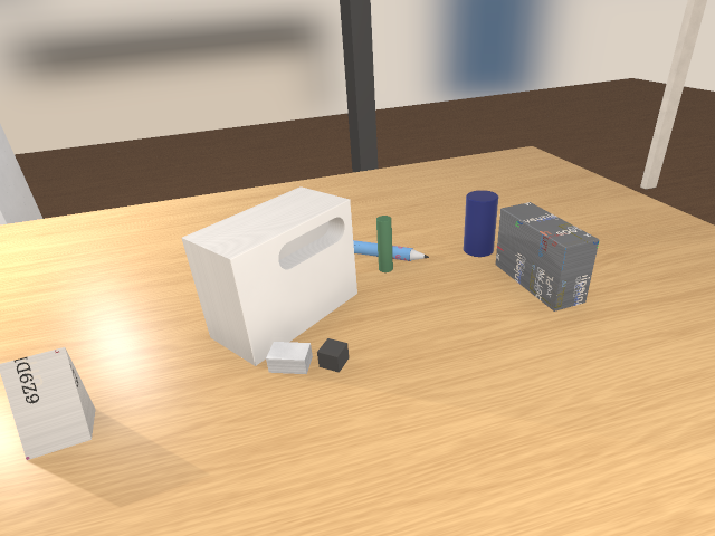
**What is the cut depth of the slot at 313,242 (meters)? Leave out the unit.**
0.02

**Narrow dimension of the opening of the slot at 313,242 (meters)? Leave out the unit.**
0.03

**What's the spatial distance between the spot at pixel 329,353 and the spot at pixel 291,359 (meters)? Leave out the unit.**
0.04

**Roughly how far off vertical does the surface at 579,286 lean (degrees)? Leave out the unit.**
0

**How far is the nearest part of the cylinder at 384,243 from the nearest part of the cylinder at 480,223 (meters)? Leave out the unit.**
0.10

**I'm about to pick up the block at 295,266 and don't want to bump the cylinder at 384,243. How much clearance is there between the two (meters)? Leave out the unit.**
0.06

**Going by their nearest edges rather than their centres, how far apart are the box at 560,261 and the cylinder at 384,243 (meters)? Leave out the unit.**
0.13

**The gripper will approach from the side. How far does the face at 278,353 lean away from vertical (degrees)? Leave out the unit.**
89

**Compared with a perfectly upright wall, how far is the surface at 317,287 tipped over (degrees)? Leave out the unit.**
0

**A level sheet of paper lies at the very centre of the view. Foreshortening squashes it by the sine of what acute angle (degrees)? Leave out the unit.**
30

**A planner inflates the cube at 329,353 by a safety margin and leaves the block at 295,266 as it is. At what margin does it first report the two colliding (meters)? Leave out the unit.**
0.05

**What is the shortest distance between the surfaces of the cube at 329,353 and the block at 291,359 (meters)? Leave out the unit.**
0.01

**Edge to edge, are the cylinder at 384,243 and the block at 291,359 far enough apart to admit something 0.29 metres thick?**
No

